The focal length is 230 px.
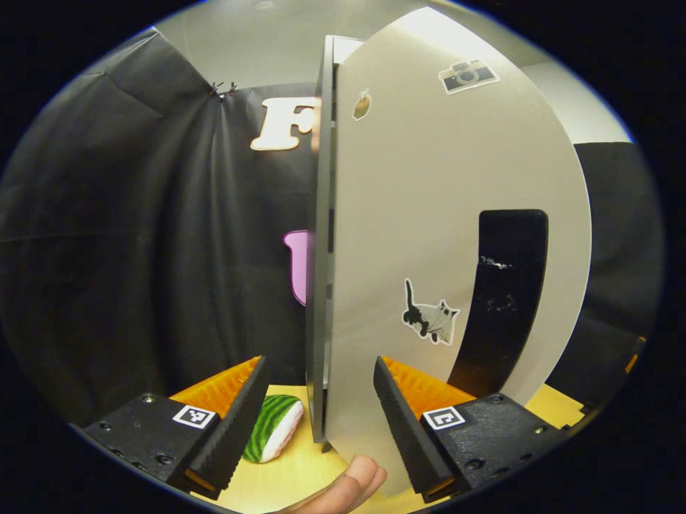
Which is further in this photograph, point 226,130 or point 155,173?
point 226,130

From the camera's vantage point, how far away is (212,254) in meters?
0.68

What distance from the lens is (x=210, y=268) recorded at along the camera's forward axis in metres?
0.66

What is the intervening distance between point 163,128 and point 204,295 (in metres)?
0.60

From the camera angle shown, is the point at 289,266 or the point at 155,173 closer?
the point at 155,173

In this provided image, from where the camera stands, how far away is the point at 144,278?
1.283 feet

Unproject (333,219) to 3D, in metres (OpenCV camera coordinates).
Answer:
(-0.010, -0.047, 0.250)

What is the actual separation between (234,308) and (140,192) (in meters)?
0.53

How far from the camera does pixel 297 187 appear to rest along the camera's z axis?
28.02 inches

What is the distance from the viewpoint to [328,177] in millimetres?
241

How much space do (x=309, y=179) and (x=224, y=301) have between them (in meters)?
0.55

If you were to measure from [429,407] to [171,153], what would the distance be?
764 mm

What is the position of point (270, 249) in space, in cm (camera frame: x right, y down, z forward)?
(-23.9, -2.9, 72.7)

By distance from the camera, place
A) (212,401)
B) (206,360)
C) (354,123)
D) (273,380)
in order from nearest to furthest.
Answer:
(212,401), (354,123), (206,360), (273,380)

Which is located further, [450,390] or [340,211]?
[340,211]

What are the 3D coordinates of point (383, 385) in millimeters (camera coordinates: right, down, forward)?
(25, 82, 110)

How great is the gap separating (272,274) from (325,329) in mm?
523

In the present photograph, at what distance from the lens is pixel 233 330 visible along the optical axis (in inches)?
27.55

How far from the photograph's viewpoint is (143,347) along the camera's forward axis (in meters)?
0.34

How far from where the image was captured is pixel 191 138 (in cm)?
54.0

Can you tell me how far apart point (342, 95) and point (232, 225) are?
609mm

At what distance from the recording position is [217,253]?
2.232ft

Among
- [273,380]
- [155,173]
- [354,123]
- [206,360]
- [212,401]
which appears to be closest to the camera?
[212,401]
